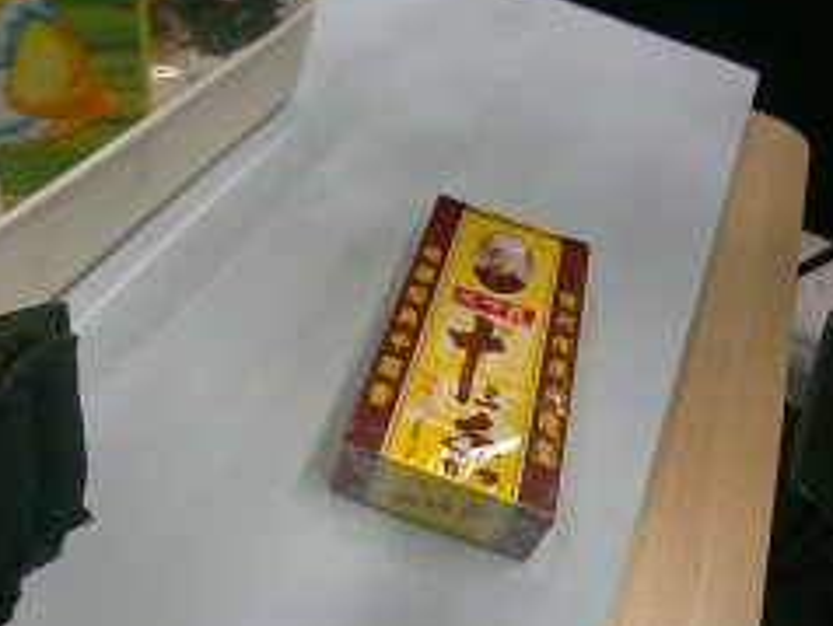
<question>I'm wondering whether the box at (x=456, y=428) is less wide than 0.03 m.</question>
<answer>No</answer>
